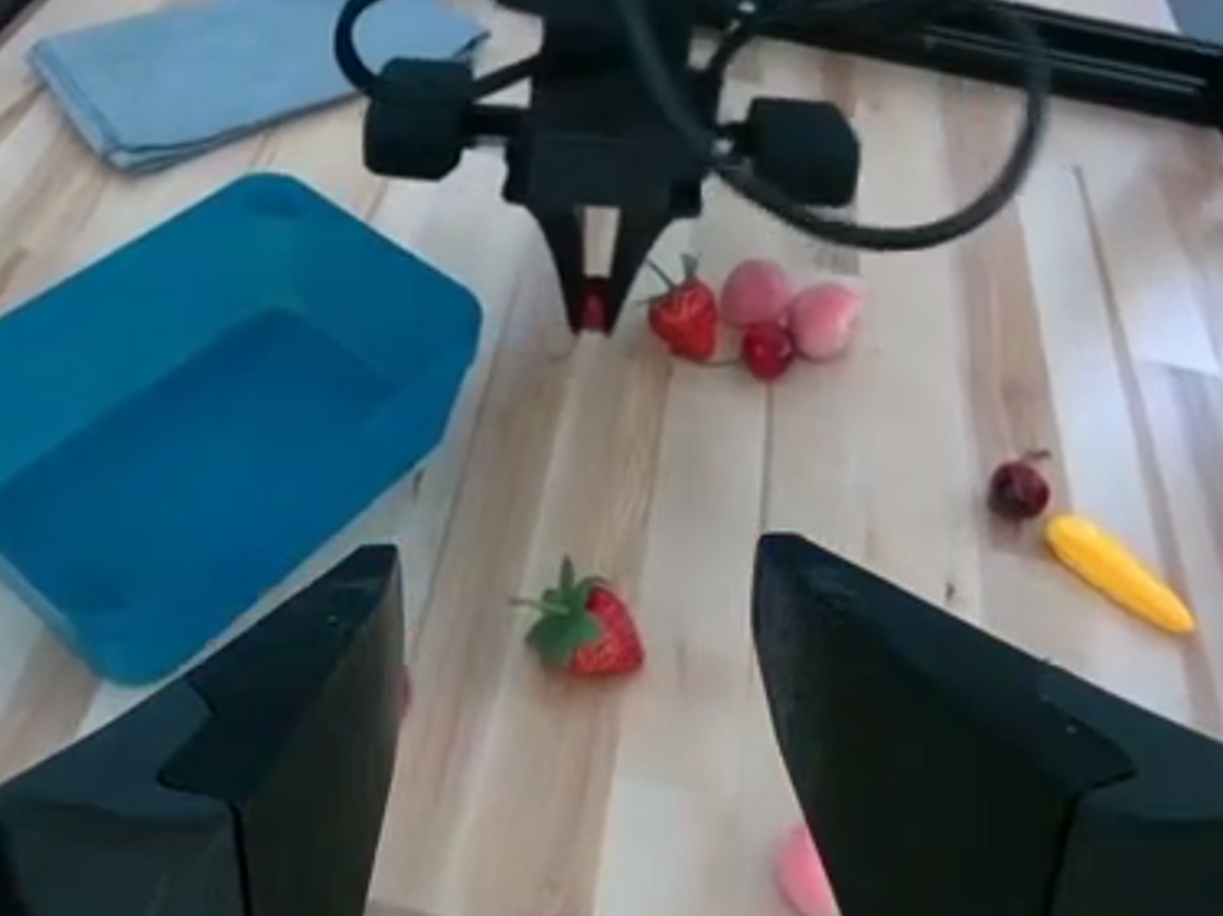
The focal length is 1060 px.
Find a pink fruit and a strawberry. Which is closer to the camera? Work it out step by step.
Pink fruit: pixel (761, 291), depth ≈ 48.5 cm
Strawberry: pixel (585, 637), depth ≈ 36.0 cm
Compare the depths: 36.0 < 48.5
Answer: strawberry
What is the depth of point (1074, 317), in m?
0.528
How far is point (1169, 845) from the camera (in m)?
0.050
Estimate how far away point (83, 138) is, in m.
0.544
